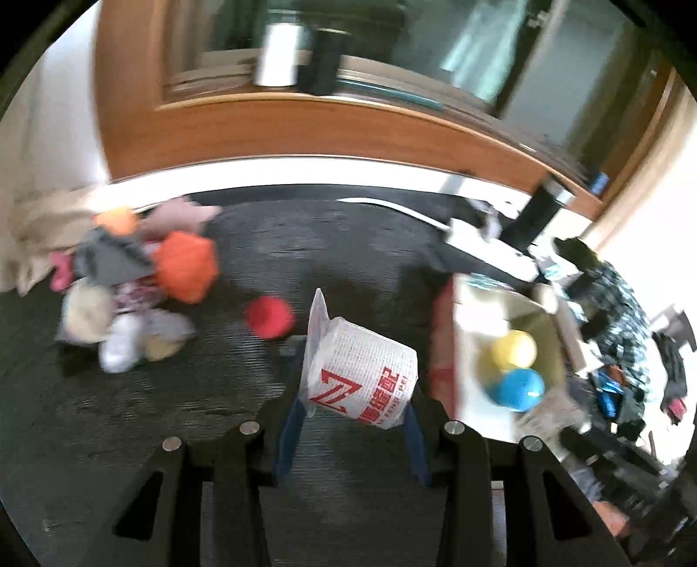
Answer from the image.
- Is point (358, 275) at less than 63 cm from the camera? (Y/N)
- Y.
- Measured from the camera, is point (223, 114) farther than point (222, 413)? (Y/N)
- Y.
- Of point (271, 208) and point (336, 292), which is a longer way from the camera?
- Point (271, 208).
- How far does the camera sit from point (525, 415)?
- Approx. 26.3 cm.
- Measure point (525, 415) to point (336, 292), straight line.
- Approx. 28.2 cm.
